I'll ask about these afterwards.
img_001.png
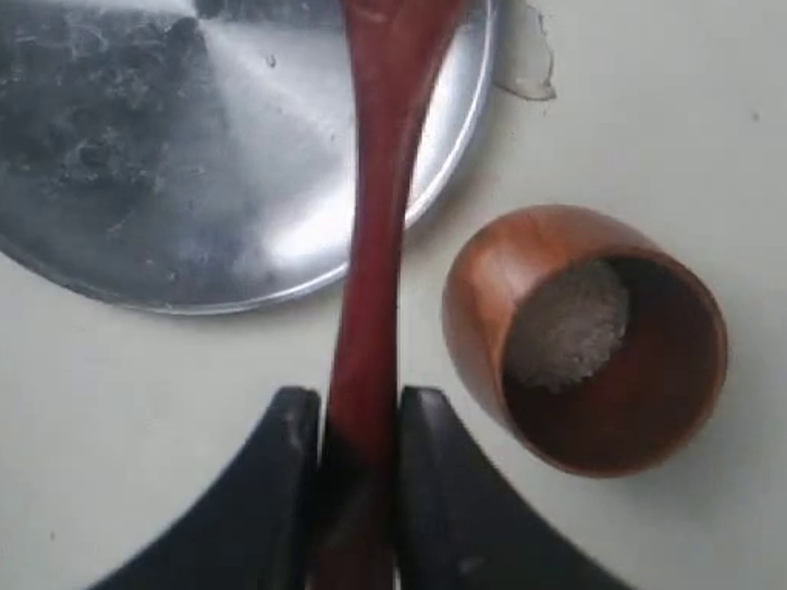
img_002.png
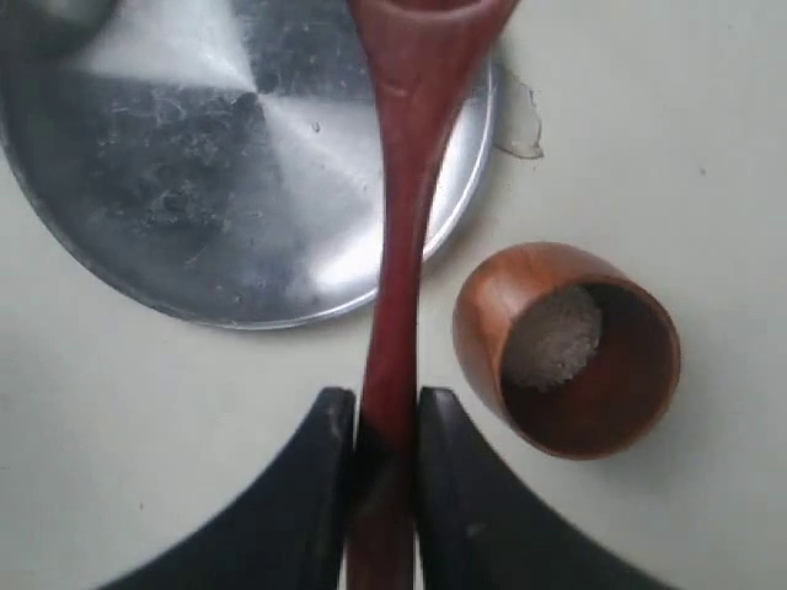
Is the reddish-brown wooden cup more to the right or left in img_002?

Right

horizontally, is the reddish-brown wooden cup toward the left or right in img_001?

Right

